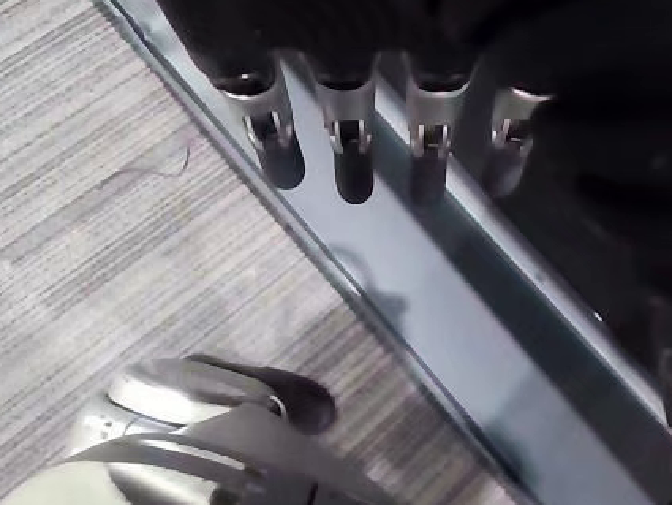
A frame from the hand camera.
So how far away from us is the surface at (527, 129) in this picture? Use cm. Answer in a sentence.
The depth of the surface at (527, 129) is 13 cm.
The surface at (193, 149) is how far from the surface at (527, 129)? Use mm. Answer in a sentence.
distance from the surface at (527, 129) to the surface at (193, 149) is roughly 547 mm
